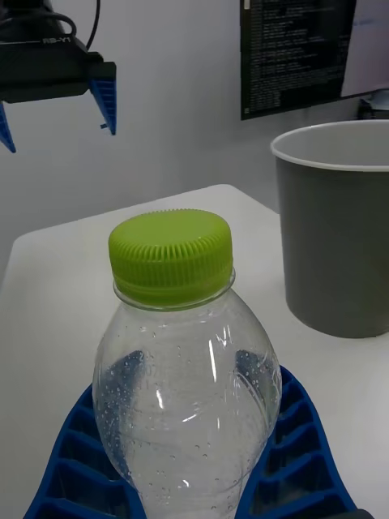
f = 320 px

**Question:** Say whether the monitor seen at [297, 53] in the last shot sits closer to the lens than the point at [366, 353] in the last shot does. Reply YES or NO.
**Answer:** NO

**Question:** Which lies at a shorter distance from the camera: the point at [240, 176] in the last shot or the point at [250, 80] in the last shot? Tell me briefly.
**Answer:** The point at [250, 80] in the last shot, it seems.

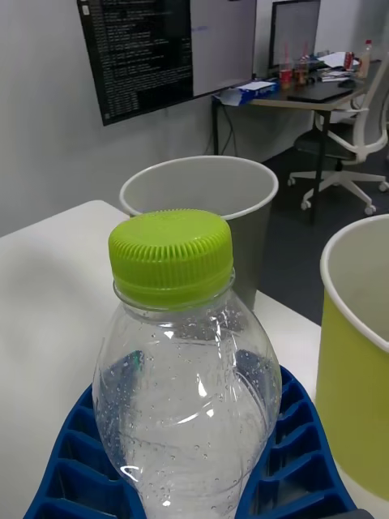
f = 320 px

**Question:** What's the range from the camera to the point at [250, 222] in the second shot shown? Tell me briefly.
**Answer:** Looks like 1.2 feet.

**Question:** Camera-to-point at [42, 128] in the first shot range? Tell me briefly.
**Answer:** The depth is 4.7 feet.

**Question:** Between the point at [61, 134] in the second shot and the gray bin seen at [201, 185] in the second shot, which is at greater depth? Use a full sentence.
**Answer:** It would be the point at [61, 134] in the second shot.

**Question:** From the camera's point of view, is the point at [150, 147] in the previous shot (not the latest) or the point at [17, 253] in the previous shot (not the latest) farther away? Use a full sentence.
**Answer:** The point at [150, 147] in the previous shot (not the latest) is farther.

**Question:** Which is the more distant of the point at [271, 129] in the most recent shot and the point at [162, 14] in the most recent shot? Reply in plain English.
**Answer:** The point at [271, 129] in the most recent shot, I'd say.

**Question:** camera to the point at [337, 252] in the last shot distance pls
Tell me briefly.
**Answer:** About 0.9 feet from the camera.

